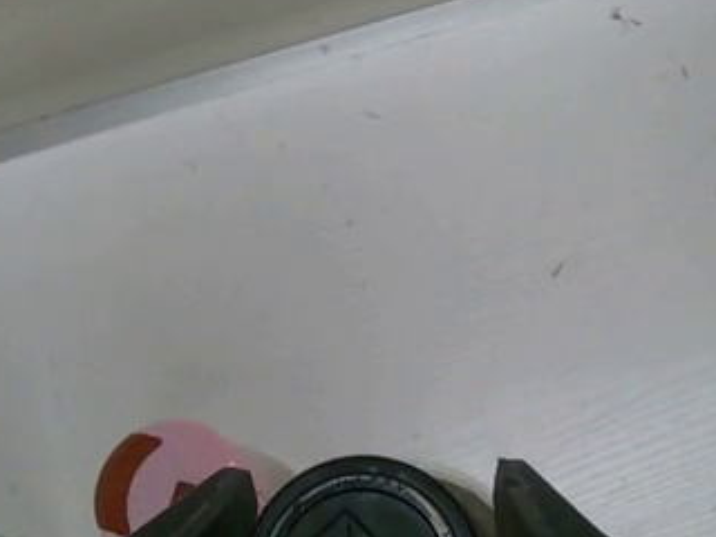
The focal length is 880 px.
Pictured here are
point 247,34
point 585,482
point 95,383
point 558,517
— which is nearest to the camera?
point 558,517

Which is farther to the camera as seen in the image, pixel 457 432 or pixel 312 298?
pixel 312 298

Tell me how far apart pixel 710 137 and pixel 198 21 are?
9.78 inches

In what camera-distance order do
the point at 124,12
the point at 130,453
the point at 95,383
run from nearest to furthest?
the point at 130,453 → the point at 95,383 → the point at 124,12

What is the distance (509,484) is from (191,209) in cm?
31.6

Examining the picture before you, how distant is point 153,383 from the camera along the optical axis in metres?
0.388

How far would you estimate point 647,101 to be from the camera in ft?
1.388

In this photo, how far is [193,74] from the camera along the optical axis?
18.05 inches

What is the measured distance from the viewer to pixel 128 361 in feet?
1.292

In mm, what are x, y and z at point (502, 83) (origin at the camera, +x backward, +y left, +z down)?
(-435, -70, -88)

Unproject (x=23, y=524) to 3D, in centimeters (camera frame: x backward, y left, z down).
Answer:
(-36.8, 14.1, 10.8)

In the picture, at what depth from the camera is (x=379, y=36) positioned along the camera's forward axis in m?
0.455

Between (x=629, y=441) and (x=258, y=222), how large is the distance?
19.3cm

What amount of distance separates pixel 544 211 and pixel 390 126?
8.5cm

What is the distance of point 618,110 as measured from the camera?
0.423 meters

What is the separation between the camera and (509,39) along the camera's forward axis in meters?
0.446

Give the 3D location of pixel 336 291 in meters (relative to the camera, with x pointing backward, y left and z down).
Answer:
(-0.398, 0.009, 0.011)

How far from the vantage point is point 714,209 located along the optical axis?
15.61 inches

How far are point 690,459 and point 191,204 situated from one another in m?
0.251

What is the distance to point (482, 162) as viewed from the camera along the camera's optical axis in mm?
418

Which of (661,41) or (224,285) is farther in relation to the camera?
(661,41)

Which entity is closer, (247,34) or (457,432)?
(457,432)

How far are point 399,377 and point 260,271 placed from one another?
8.1cm
